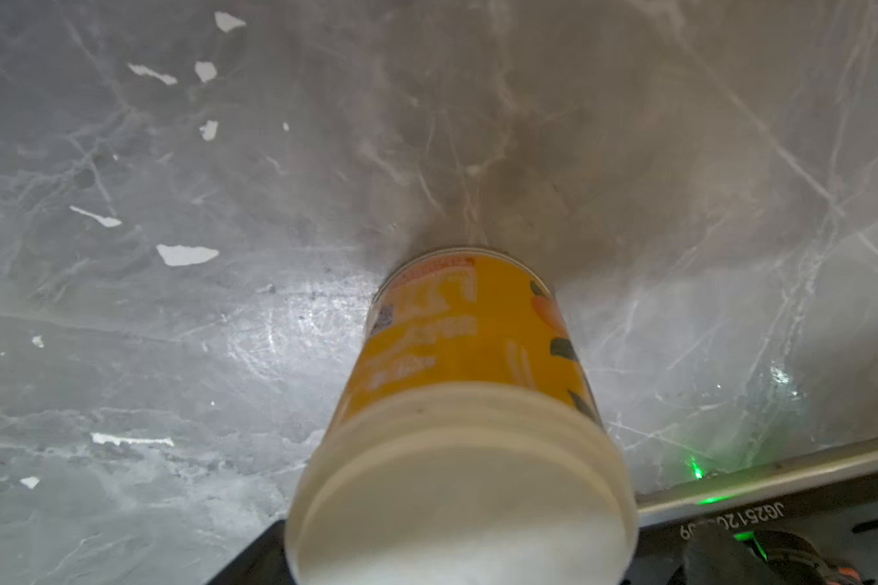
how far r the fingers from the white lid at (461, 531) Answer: 2.2 cm
